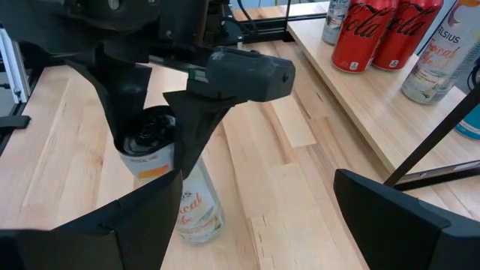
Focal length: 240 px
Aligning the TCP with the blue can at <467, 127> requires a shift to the right.
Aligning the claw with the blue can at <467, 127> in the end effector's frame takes 29.3 centimeters right and 4.6 centimeters down.
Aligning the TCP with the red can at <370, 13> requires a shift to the right.
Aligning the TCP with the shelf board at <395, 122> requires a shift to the right.
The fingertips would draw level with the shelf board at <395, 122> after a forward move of 23.3 centimeters.
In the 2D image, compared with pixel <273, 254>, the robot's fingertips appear higher.
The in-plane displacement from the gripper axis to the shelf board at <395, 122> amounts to 21.4 centimeters right and 4.7 centimeters down.
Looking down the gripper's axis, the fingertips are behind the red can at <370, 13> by 28.0 centimeters.
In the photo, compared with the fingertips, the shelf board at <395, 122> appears higher.
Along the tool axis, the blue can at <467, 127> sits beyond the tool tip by 20.5 centimeters.
